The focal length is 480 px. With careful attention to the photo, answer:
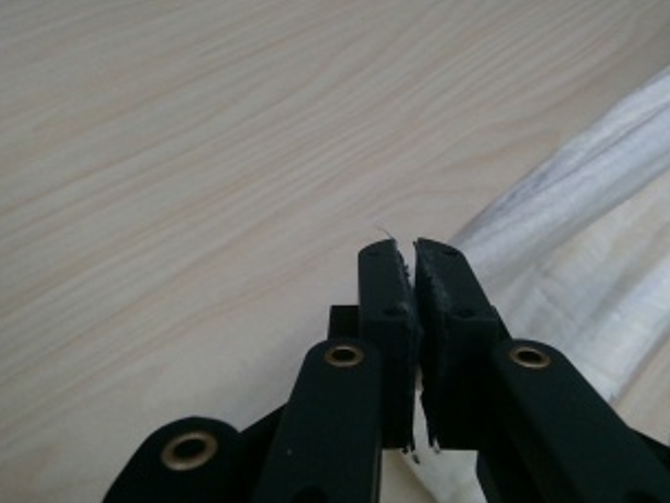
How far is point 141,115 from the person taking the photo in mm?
259

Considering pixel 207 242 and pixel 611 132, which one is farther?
pixel 611 132

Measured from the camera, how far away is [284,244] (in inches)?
7.94

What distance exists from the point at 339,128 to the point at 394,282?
0.17m

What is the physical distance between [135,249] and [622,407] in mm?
194

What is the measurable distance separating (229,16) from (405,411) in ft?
1.03

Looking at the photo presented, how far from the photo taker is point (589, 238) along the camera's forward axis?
7.67 inches

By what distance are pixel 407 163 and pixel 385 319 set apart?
16.1 centimetres

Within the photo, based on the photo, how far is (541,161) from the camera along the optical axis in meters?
0.22

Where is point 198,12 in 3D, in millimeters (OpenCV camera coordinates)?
(-91, -161, 325)

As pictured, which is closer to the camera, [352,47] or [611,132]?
[611,132]

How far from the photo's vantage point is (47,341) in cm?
18.1

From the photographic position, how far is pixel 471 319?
7.5 cm

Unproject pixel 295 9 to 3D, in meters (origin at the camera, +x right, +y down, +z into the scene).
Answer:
(-0.026, -0.163, 0.323)

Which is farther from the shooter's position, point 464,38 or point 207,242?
point 464,38

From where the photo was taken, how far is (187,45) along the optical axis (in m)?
0.30

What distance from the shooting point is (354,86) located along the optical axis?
0.877ft
